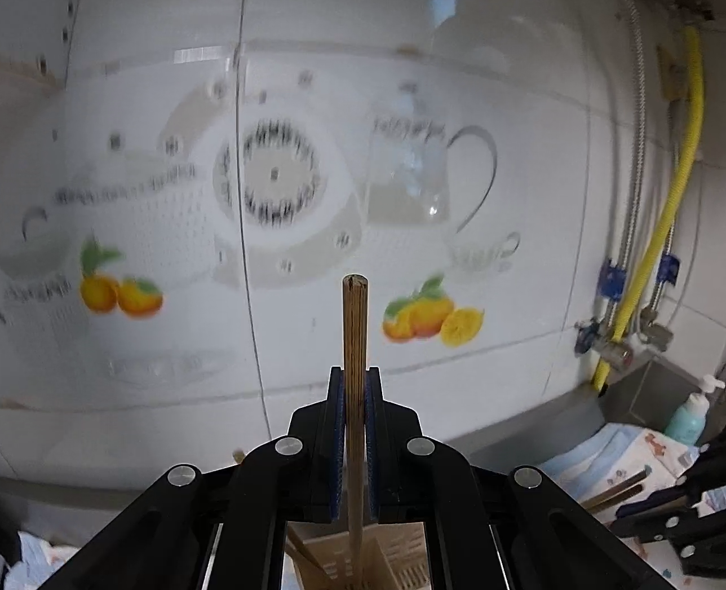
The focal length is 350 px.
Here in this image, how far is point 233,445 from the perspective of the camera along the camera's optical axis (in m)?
0.27

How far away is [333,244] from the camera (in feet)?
0.77

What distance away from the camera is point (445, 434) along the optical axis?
350 millimetres

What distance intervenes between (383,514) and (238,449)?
251mm

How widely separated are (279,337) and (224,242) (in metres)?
0.08

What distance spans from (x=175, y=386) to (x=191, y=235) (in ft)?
0.39

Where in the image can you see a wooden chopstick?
[354,331]

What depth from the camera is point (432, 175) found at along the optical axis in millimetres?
240

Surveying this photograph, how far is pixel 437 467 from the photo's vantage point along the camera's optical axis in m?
0.07

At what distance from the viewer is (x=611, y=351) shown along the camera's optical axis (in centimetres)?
33.2

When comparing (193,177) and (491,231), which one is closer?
(193,177)

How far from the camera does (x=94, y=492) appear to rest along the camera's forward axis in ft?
0.76

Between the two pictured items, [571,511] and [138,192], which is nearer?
[571,511]

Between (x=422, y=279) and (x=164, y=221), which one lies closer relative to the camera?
(x=164, y=221)

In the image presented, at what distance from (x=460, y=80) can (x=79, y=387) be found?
15.19 inches

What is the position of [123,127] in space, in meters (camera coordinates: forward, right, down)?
(0.160, -0.149, -0.104)

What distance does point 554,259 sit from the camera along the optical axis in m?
0.31

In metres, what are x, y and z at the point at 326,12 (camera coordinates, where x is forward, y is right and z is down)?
(0.174, -0.023, -0.187)
